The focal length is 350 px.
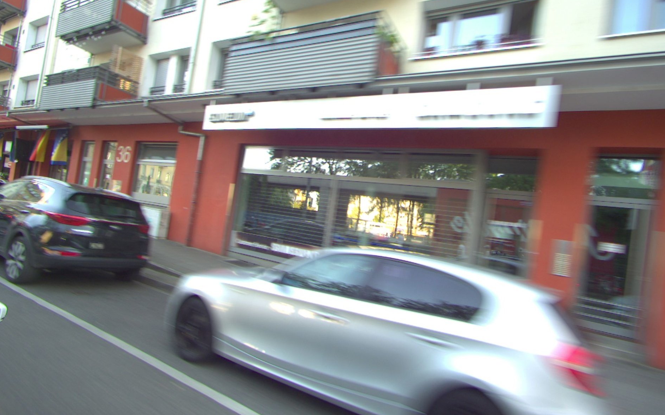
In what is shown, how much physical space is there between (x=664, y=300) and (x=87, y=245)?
28.7 ft

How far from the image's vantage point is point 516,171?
8332mm

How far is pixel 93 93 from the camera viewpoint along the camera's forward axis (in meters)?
11.5

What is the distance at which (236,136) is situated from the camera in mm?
9994

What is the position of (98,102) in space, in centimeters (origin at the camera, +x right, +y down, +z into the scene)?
(-771, -333, 1164)

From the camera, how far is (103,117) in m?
12.5

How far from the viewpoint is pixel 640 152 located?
575 cm

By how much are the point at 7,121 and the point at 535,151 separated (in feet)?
72.2

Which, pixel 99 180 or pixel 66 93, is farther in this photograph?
pixel 99 180

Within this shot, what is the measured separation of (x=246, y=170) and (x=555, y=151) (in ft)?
24.1

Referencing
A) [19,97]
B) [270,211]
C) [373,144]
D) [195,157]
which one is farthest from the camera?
[270,211]

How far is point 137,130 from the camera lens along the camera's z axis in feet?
41.2

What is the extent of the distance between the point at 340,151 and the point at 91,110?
9.34 metres

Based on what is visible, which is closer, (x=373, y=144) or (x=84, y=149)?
(x=373, y=144)

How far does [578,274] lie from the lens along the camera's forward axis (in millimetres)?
5713

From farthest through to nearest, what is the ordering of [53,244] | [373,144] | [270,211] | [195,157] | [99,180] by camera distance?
[270,211], [99,180], [195,157], [373,144], [53,244]

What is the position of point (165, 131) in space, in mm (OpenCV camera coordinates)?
(-5552, -2425, 11698)

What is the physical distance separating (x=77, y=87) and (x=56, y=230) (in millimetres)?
9290

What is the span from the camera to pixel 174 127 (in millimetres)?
11534

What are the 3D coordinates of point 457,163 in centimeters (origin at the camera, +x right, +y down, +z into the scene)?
(293, -99, 820)

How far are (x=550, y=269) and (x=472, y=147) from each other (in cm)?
251

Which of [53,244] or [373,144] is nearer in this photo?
[53,244]

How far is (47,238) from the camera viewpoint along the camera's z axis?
5179 mm
